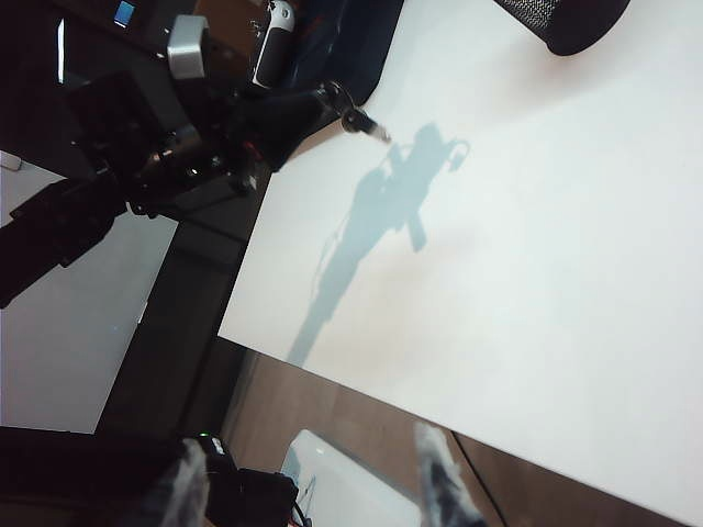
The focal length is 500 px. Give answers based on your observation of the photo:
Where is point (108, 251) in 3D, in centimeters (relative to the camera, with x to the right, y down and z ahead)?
(-128.4, -5.1, 258.2)

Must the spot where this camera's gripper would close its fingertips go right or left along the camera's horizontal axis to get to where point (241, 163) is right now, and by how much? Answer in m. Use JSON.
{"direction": "left", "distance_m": 0.090}

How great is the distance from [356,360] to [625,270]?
1.018ft

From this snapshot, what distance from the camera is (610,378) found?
303 millimetres

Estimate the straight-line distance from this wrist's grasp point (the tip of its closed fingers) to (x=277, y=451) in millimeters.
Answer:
2312

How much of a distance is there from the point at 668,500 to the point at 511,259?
0.20 metres

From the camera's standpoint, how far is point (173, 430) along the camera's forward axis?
272.9 centimetres

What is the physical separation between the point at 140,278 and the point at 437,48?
7.846 ft

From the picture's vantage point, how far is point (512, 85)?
0.48 metres

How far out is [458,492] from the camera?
8.4 cm

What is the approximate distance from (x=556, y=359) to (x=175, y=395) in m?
2.74

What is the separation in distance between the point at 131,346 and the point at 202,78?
2.57m

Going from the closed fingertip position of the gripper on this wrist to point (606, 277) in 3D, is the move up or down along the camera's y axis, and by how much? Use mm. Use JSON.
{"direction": "up", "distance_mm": 27}

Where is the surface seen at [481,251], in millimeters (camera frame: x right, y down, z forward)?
(109, -9, 438)

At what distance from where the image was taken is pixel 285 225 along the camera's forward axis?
92.3 cm

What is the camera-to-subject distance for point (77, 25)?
2711 millimetres

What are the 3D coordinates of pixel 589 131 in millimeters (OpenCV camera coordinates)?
(176, -100, 382)

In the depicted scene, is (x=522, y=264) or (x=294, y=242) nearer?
(x=522, y=264)

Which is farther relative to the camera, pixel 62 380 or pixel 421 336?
pixel 62 380

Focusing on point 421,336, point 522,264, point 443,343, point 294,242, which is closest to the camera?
point 522,264

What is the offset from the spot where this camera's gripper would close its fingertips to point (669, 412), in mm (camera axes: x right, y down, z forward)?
(176, 44, 173)

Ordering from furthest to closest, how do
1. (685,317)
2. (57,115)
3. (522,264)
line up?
(57,115) → (522,264) → (685,317)

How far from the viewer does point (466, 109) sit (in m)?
0.53

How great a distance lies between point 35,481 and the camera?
17.29 inches

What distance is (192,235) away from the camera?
9.248 ft

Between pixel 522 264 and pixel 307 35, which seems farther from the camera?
pixel 307 35

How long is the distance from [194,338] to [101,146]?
99.16 inches
